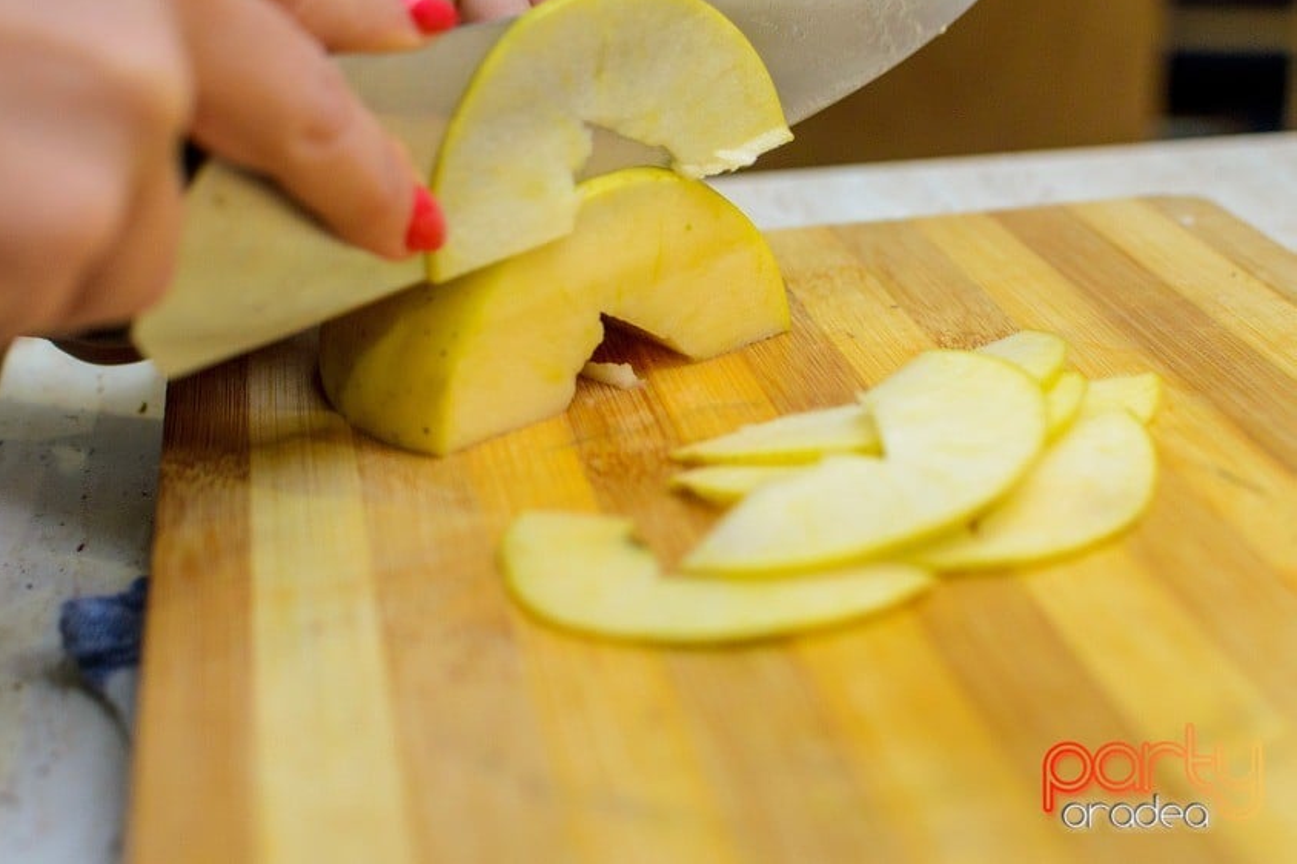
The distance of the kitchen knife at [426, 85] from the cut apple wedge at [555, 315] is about 5 cm.
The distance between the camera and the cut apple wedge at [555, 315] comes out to 37 cm.
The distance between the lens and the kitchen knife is 35 cm.
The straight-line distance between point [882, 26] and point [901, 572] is 13 cm.
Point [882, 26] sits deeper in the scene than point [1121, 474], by 6 cm.
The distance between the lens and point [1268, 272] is 42 cm.
